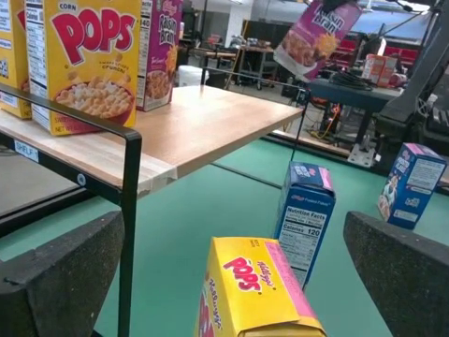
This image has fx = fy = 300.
* **left or right from the fingertips to the pink Raisin Bran box at column 152, row 84:** Left
* **the yellow box at column 7, row 64 forward separation from the jaw tips along the approach axis:** 0.158 m
* **fingertips to the pink Raisin Bran box at column 152, row 84 along approach axis:** 0.245 m
